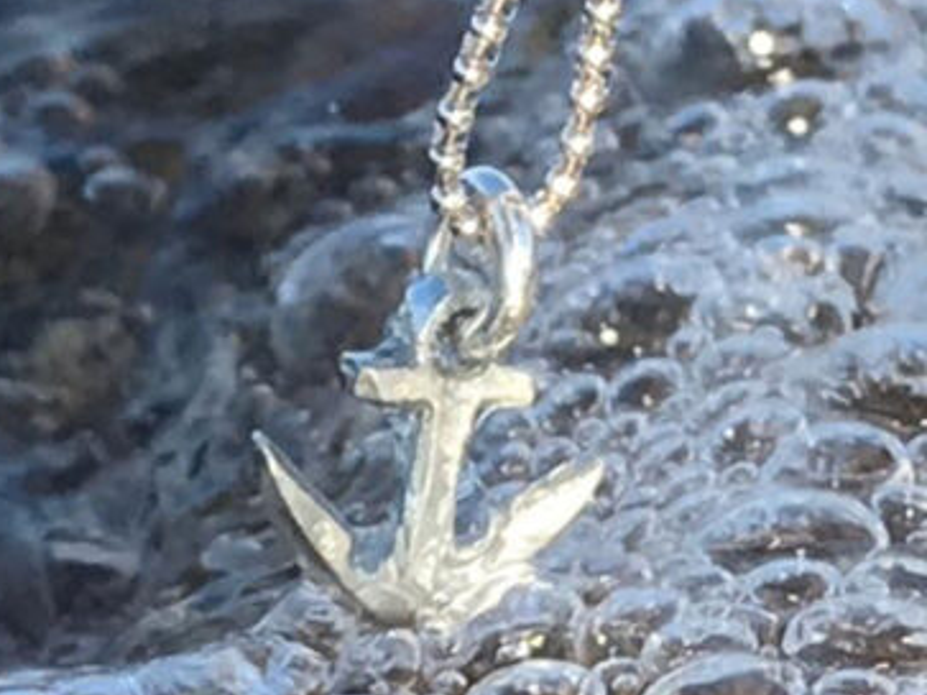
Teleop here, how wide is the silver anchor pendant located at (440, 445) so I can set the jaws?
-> 0.014 m
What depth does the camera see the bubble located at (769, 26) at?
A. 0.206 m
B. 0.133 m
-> A
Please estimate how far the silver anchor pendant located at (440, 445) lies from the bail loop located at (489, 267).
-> 0.010 m
